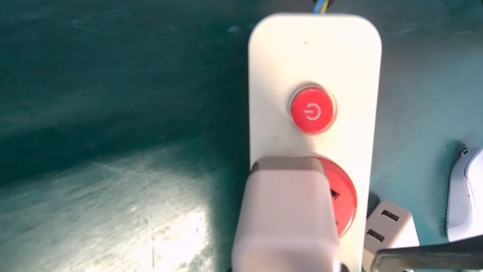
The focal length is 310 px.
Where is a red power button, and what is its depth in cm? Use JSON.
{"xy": [312, 107], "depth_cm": 9.7}
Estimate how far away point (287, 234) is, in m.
0.067
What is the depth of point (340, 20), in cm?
9.4
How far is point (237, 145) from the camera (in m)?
0.132
